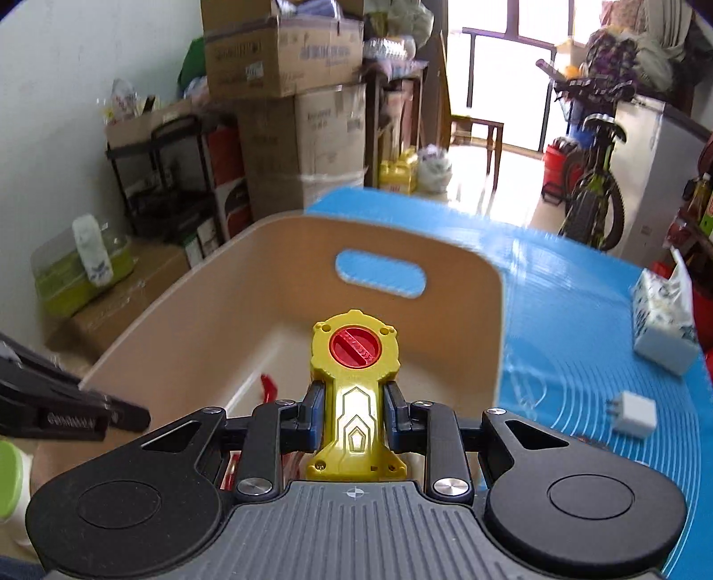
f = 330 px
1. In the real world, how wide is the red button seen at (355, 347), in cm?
2.0 centimeters.
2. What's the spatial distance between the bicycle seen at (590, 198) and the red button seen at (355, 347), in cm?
73.8 centimeters.
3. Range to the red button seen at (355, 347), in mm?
127 millimeters.
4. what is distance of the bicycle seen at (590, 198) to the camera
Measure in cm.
57.4 centimeters.
